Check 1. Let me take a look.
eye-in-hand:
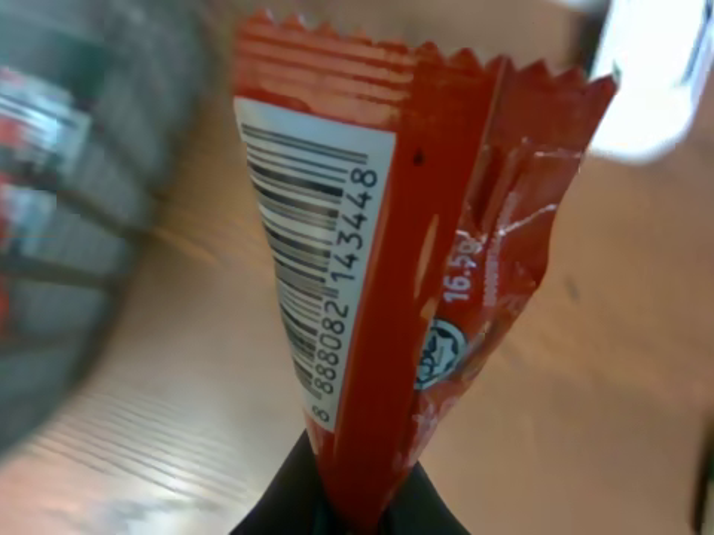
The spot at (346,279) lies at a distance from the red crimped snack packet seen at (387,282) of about 0.2in.
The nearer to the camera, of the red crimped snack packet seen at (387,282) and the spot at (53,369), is the red crimped snack packet seen at (387,282).
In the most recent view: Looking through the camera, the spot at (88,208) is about 14.3in away.
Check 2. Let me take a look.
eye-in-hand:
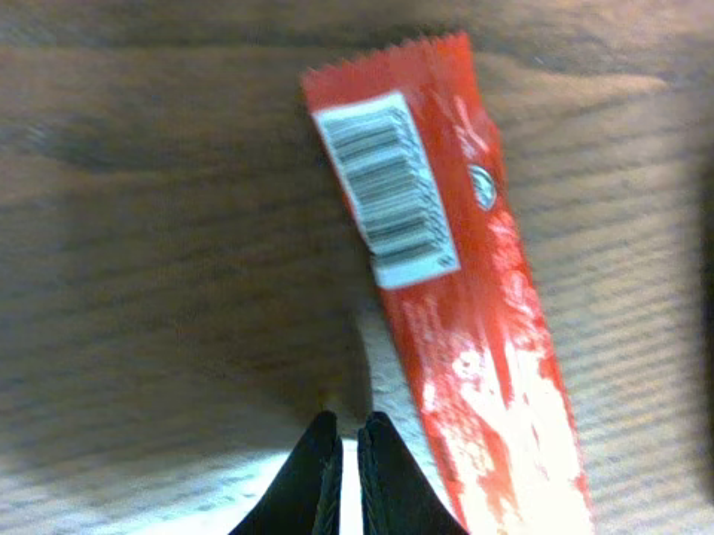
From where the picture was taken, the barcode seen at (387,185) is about 3.3in away.
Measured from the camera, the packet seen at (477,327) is 3.4in away.
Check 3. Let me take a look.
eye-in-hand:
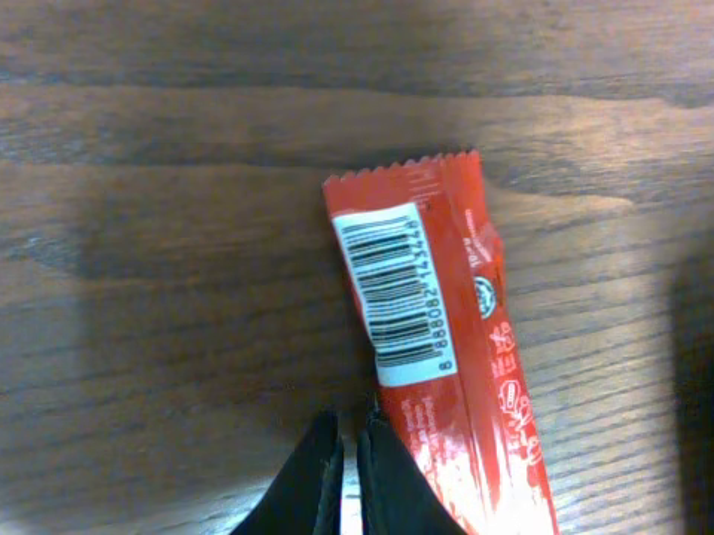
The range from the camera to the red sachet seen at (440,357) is 3.5in.
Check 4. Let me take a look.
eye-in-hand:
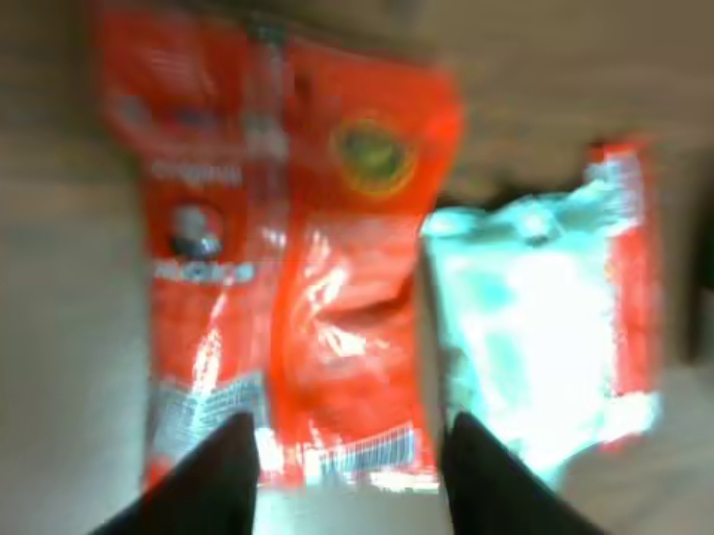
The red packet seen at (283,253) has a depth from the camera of 6.1in.
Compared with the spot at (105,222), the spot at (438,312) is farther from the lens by 1.9in.
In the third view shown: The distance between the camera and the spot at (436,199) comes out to 3.4in.
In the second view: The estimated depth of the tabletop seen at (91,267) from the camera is 3.3in.
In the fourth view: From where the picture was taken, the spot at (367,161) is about 6.7in away.
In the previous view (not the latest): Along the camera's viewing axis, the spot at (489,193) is 4.0in out.
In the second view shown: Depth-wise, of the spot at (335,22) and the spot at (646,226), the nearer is the spot at (335,22).
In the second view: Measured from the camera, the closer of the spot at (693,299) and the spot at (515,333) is the spot at (515,333).
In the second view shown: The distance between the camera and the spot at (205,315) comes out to 3.6in.
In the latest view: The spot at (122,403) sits 7.0in from the camera.
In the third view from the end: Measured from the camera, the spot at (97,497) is 3.7in away.
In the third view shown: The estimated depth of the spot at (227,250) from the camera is 3.6in.
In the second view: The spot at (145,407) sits 3.6in from the camera.
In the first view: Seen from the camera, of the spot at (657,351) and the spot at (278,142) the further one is the spot at (657,351).
